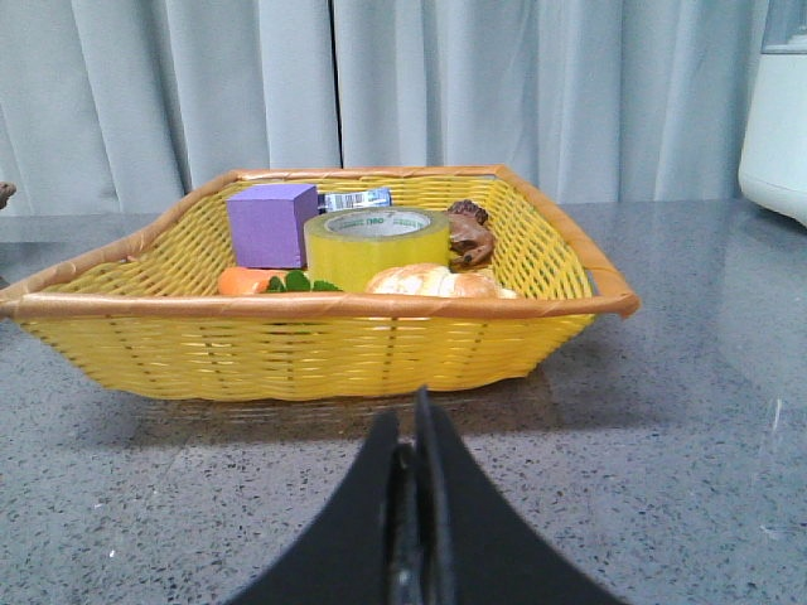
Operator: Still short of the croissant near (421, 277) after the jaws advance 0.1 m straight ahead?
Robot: Yes.
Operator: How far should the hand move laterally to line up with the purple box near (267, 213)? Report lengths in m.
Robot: 0.113 m to the left.
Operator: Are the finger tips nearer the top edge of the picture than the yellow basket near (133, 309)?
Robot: No.
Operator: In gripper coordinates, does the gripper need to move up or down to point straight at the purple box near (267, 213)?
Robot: Down.
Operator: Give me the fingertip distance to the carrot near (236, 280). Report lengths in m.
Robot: Approximately 0.319 m.
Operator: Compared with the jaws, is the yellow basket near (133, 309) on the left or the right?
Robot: Left.
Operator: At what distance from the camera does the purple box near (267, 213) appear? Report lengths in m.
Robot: Approximately 0.508 m.
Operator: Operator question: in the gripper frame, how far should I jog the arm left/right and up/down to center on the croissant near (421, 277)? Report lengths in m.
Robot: 0.007 m to the right and 0.040 m down.
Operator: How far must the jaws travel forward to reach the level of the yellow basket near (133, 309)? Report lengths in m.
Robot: Approximately 0.145 m.
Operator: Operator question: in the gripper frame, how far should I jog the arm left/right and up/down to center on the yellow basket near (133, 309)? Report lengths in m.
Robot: 0.117 m to the left and 0.030 m down.
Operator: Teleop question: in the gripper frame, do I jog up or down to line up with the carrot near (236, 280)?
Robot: Down.
